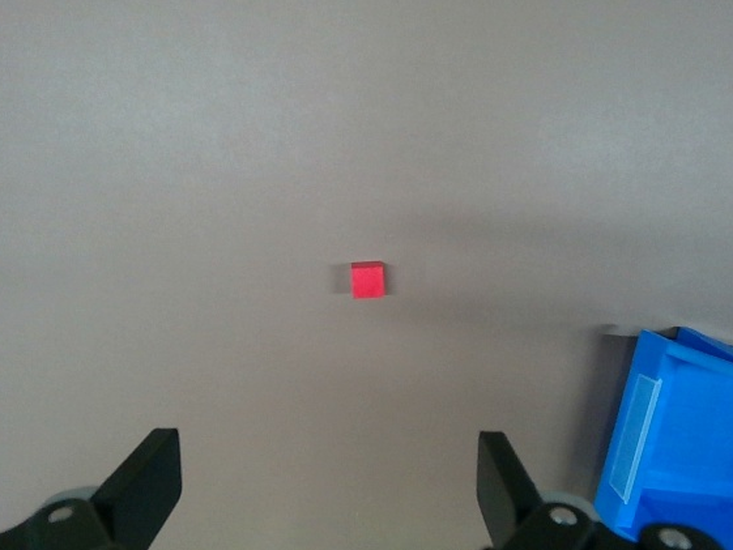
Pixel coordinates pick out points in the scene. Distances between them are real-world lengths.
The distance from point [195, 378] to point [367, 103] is 38.3 cm.
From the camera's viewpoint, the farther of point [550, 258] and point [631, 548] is point [550, 258].
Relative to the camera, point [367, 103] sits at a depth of 55.3 cm.
